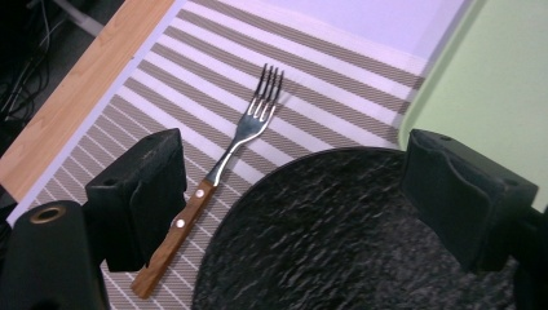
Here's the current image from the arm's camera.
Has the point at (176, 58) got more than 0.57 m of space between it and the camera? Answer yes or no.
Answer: No.
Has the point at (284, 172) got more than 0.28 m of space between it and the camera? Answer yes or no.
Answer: No.
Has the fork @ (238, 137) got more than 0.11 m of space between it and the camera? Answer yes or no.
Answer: Yes.
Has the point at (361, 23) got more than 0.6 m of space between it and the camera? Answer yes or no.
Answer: No.
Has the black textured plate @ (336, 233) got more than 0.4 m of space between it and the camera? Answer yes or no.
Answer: No.
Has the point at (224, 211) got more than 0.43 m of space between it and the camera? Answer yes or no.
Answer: No.
